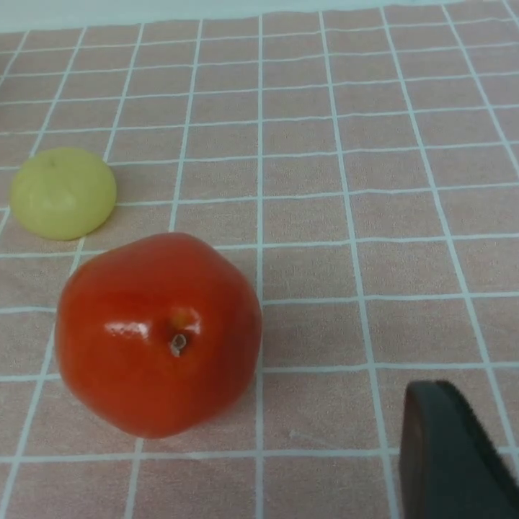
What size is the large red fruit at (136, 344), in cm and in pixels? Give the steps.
Actual span ≈ 7.7 cm
Edge pixels: (64, 380), (252, 289)
Span in the image = √((252 − 64)² + (380 − 289)²) = 209 px
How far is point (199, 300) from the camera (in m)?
0.22
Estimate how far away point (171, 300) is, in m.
0.22
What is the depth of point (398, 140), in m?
0.40
